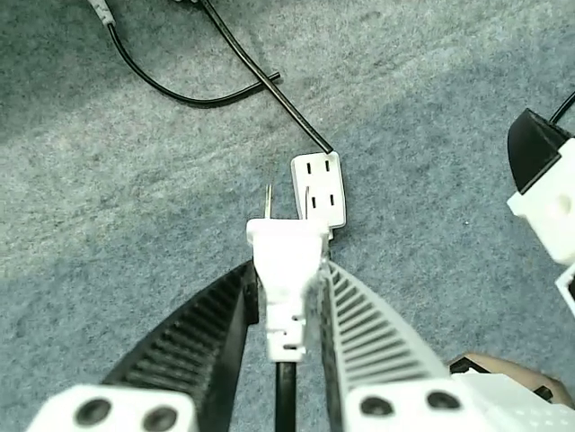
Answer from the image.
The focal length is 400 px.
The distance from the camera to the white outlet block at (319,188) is 0.264 m.
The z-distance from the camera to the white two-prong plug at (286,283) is 0.125 m.
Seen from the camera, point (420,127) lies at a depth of 0.287 m.
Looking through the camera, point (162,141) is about 0.269 m away.
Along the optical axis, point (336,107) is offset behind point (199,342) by 0.186 m.
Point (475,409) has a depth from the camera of 0.073 m.
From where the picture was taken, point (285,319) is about 0.119 m away.
